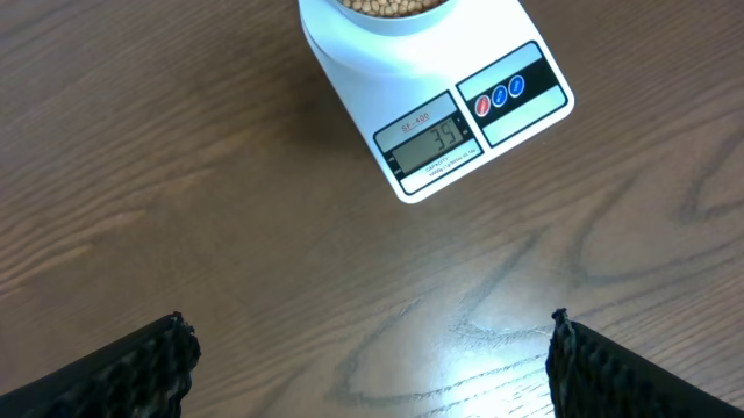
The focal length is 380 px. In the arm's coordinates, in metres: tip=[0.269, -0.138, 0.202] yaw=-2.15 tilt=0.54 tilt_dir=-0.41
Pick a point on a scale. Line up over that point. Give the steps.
Scale: at (448, 80)
Spot straight below the gripper: (398, 271)
Gap right in the picture: about 0.037 m
Gap up in the picture: about 0.145 m
Picture right, in the arm's axes = (cos(yaw), sin(yaw)) = (cos(-2.15), sin(-2.15)) = (-0.547, -0.837)
Picture up, in the arm's axes = (-sin(yaw), cos(yaw)) = (0.837, -0.547)
Move = gap right * picture right + gap up * picture up = 0.037 * (-0.547, -0.837) + 0.145 * (0.837, -0.547) = (0.101, -0.110) m
Goal = tip + move = (0.269, -0.138) + (0.101, -0.110) = (0.370, -0.248) m
Length of the move = sqrt(0.101^2 + (-0.110)^2) = 0.149 m
Already lined up (within 0.02 m)? 0.149 >= 0.02, so no
